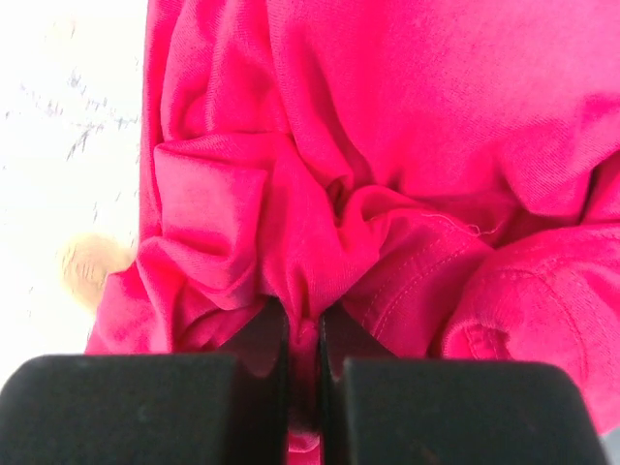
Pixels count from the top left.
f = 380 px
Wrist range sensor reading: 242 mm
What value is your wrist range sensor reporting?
My wrist range sensor is reporting 242 mm.
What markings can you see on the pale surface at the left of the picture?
The pale surface has small, scattered grey flecks on it.
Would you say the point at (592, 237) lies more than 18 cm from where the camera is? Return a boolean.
false
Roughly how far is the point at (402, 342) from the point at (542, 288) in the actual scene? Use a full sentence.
Measured in 3D, the distance from the point at (402, 342) to the point at (542, 288) is 4.3 cm.
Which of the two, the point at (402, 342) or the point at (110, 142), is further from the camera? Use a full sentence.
Comparing the point at (110, 142) and the point at (402, 342), the more distant object is the point at (110, 142).
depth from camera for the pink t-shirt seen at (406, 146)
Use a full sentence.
The distance between the camera and the pink t-shirt seen at (406, 146) comes out to 11.8 cm.
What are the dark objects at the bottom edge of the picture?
They are the two fingers of your gripper.
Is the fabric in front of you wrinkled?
Yes, it is wrinkled.
